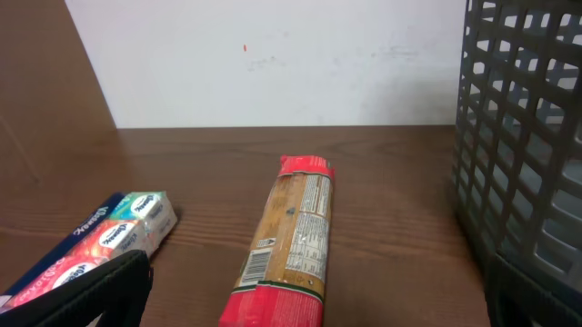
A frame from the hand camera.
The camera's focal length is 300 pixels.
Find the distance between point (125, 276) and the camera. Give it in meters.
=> 0.08 meters
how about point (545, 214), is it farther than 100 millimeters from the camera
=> yes
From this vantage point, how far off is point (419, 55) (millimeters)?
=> 527 millimeters
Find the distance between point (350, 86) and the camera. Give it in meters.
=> 0.58 meters
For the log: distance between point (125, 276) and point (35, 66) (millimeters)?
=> 648 millimeters
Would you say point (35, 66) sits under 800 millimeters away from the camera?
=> yes
